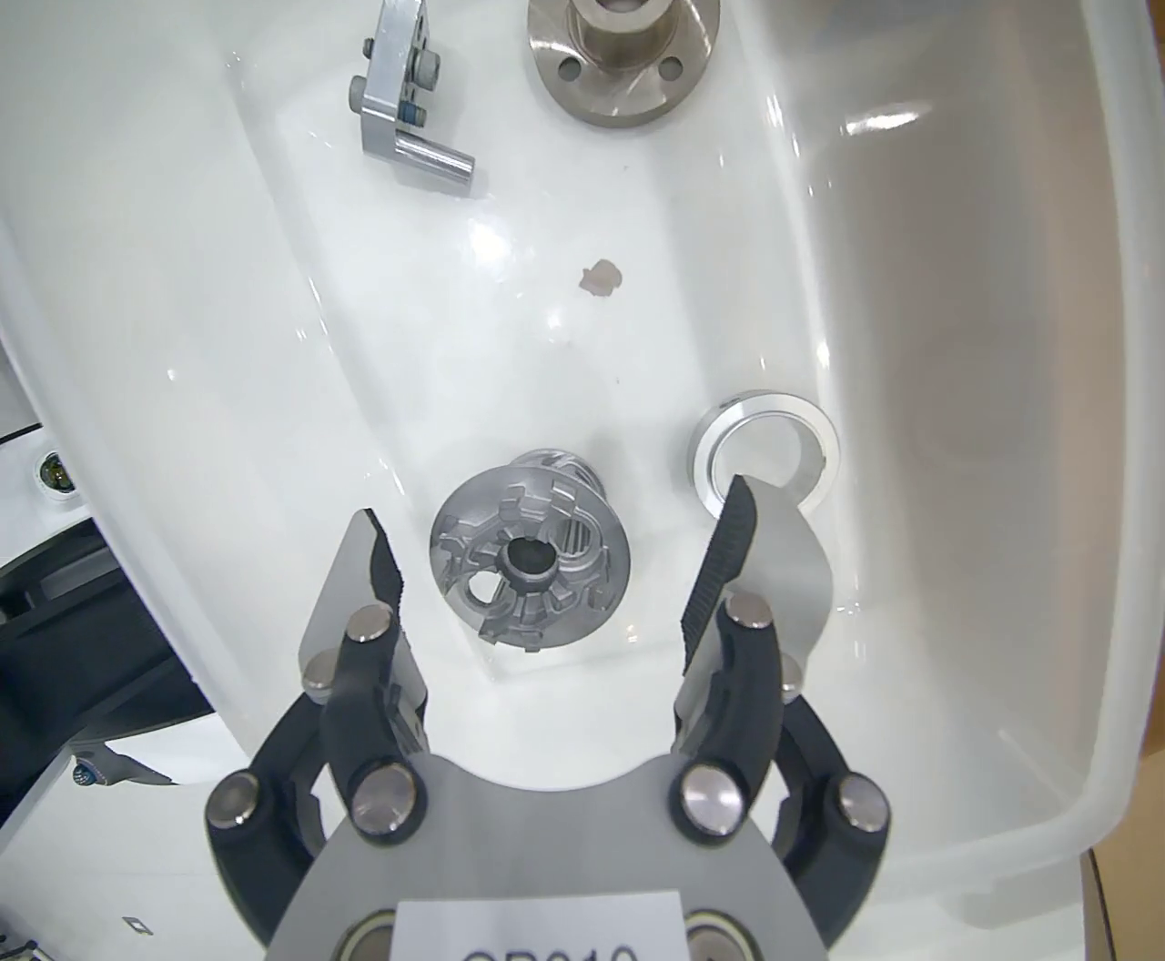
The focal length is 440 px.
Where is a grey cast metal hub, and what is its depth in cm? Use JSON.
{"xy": [530, 571], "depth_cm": 13.1}
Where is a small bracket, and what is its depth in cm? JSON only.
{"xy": [402, 90], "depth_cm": 12.3}
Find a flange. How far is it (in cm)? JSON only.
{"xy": [622, 54], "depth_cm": 11.9}
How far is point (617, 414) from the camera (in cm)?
16.8
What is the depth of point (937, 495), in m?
0.163
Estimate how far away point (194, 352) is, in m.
0.175
